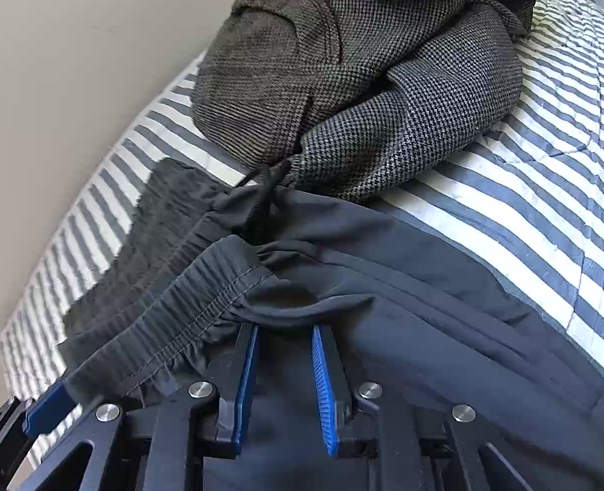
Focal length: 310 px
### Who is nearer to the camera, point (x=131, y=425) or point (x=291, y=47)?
Point (x=131, y=425).

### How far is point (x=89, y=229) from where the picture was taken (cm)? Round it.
23 cm.

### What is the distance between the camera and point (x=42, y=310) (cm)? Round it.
23 cm.

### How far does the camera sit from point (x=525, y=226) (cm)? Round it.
12 cm.

